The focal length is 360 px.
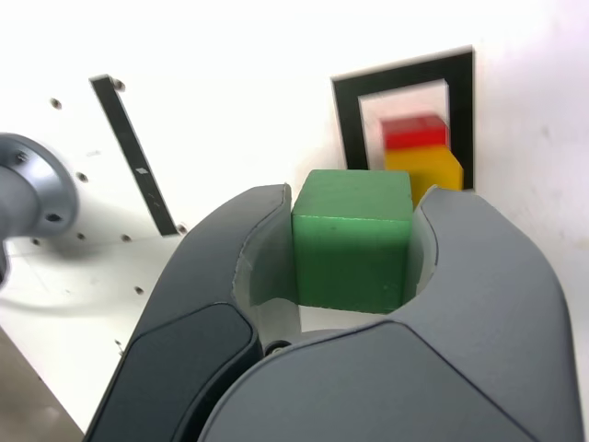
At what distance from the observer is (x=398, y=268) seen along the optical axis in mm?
114

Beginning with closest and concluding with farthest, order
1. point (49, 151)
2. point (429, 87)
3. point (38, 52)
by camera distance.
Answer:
1. point (429, 87)
2. point (38, 52)
3. point (49, 151)

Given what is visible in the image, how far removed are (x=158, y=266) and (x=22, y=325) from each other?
23.6cm

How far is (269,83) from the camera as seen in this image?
0.270m

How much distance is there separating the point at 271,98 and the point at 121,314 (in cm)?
30.9

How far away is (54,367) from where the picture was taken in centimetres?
49.0

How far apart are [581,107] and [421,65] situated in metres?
0.114

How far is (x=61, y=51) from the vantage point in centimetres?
28.1

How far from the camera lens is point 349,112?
271 mm

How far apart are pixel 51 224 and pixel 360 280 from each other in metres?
0.340

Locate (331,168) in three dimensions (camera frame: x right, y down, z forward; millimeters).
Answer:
(33, -44, 295)

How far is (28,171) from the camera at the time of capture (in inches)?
12.54

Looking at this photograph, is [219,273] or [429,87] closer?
[219,273]

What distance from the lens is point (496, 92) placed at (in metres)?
0.250

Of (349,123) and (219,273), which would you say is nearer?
(219,273)

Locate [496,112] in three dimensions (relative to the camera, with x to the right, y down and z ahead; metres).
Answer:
(0.147, -0.078, 0.256)

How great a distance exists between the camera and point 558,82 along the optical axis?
0.793 feet

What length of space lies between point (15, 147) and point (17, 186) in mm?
36

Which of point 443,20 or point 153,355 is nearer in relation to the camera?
point 153,355

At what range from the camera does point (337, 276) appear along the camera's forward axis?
0.398 ft

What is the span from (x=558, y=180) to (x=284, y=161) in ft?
0.697

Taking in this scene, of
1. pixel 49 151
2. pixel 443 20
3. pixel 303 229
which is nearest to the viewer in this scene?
pixel 303 229

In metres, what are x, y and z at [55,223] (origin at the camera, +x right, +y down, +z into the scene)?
(-0.229, 0.002, 0.345)
